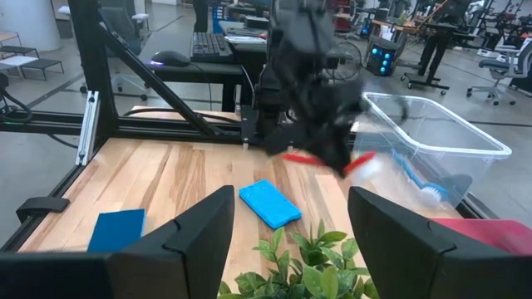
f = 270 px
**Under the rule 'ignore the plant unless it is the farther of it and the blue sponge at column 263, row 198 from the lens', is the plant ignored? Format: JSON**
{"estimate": "yes"}

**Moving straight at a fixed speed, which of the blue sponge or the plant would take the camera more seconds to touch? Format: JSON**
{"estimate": "the blue sponge"}

